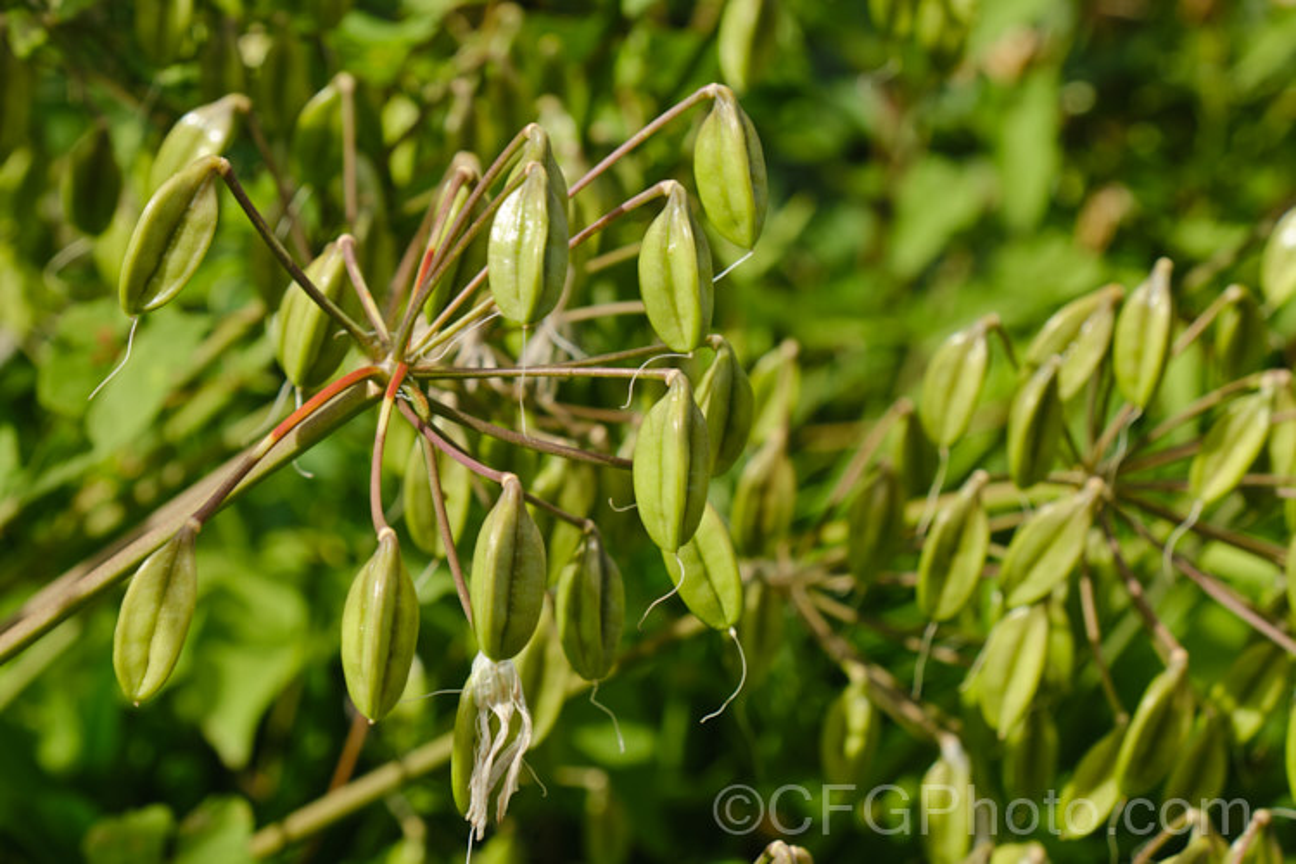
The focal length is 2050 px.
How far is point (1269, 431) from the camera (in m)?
0.337
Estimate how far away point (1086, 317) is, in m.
0.351
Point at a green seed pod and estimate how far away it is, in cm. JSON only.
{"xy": [379, 629], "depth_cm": 27.4}
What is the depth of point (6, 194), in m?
0.396
